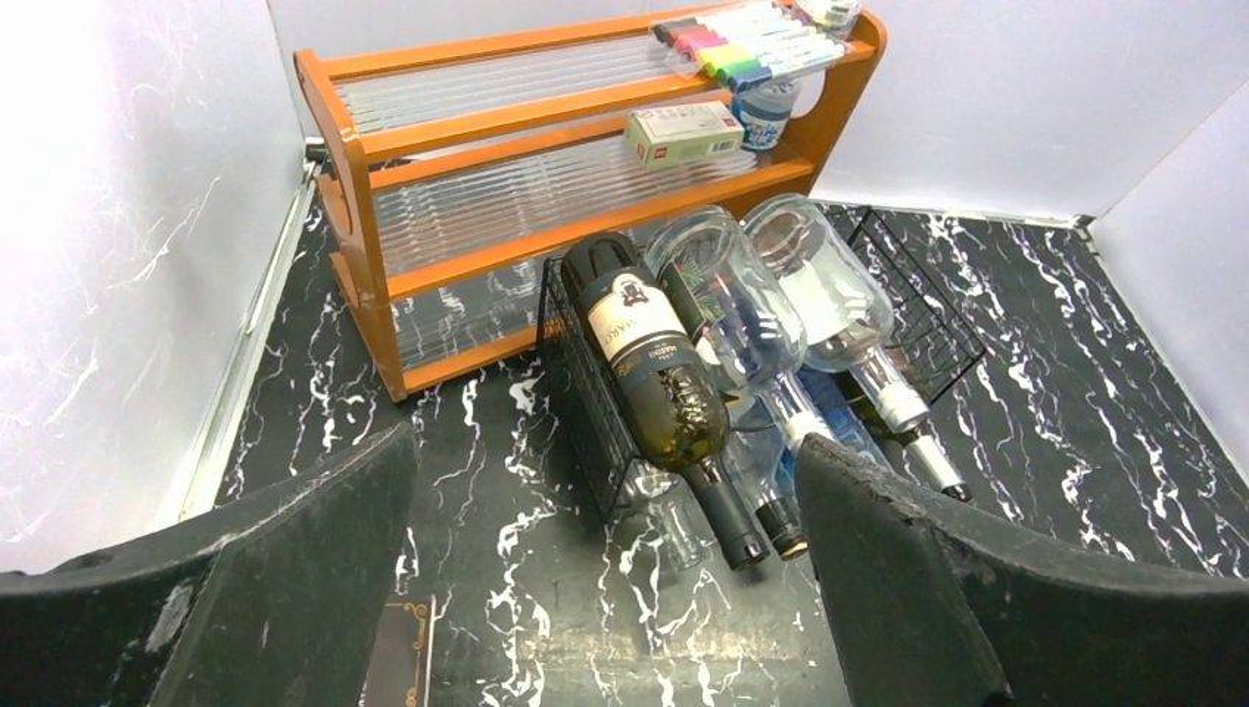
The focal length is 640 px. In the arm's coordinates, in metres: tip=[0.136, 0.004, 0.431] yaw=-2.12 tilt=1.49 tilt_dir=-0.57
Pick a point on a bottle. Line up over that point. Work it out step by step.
Bottle: pixel (673, 413)
Spot straight below the gripper: (514, 691)
Error right in the image ~ 0.092 m
Error up in the image ~ 0.160 m
Image right, in the arm's axes = (cos(yaw), sin(yaw)) = (cos(-2.12), sin(-2.12)) = (-0.522, -0.853)
Image up, in the arm's axes = (-sin(yaw), cos(yaw)) = (0.853, -0.522)
Move = error right * image right + error up * image up = 0.092 * (-0.522, -0.853) + 0.160 * (0.853, -0.522) = (0.088, -0.162) m
Goal = tip + move = (0.136, 0.004) + (0.088, -0.162) = (0.224, -0.158) m
Distance to move = sqrt(0.088**2 + (-0.162)**2) = 0.184 m
Lined up before moving (within 0.02 m)? 0.184 >= 0.02, so no
